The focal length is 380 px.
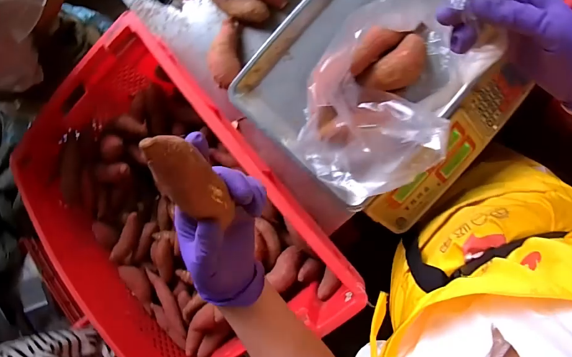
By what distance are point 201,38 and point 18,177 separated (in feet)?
1.61

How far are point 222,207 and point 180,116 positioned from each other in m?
0.54

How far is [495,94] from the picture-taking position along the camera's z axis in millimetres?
475

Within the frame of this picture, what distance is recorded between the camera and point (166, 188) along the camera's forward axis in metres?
0.26

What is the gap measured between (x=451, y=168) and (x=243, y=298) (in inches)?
13.60

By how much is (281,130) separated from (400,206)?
0.650 ft

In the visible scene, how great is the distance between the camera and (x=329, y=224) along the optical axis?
616mm

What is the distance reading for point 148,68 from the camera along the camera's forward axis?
0.68 meters

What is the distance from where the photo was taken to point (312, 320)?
1.768 feet

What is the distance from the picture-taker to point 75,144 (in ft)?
2.33

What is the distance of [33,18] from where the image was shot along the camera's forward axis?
1.789 feet

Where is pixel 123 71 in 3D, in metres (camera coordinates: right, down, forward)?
(-0.337, -0.211, 0.711)

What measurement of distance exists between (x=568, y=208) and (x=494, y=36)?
0.768 feet

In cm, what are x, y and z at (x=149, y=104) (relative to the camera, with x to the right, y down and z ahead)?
(-29.3, -15.1, 76.5)

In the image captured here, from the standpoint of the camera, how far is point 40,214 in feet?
2.21

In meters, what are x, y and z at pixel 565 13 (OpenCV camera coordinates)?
(0.198, -0.115, 0.199)

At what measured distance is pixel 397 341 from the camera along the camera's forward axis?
239 millimetres
